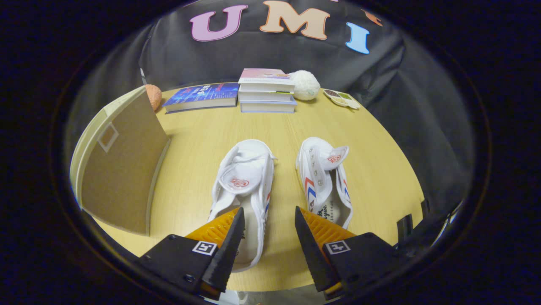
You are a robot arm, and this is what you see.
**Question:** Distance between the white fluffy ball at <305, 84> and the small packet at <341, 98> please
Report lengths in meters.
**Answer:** 0.245

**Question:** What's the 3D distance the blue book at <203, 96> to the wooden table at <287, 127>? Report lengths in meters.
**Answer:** 0.298

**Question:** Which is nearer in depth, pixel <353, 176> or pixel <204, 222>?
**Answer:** pixel <204, 222>

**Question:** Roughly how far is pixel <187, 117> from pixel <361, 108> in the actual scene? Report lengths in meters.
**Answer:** 0.729

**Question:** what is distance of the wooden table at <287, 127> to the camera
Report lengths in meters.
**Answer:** 0.354

